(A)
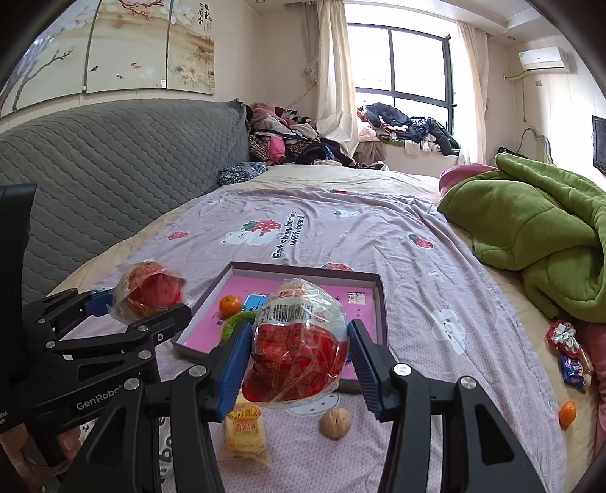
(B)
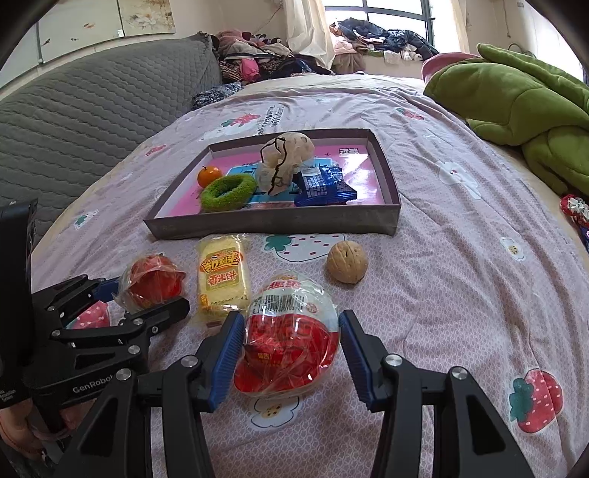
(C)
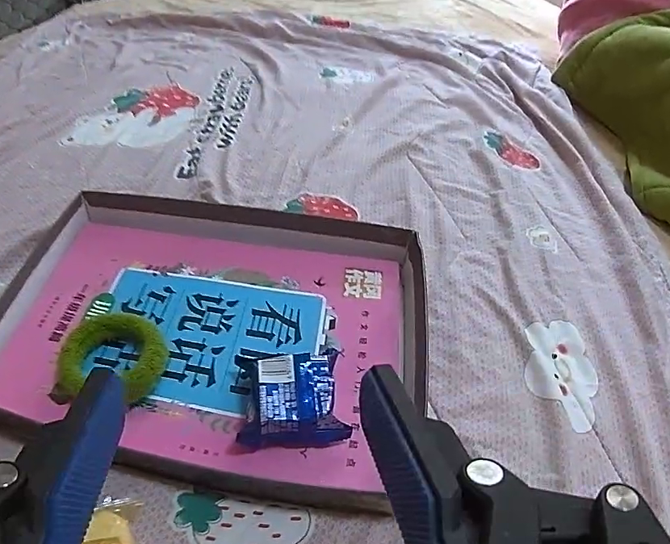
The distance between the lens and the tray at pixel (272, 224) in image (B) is 229 mm.
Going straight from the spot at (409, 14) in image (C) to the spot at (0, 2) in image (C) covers 934 mm.
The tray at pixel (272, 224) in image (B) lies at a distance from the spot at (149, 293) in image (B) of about 132 mm.
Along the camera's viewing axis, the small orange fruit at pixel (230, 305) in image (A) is 362 mm out.
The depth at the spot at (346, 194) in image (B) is 242 mm.
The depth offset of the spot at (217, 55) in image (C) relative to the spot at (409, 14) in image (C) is -312 mm.
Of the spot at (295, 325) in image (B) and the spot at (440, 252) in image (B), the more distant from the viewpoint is the spot at (440, 252) in image (B).
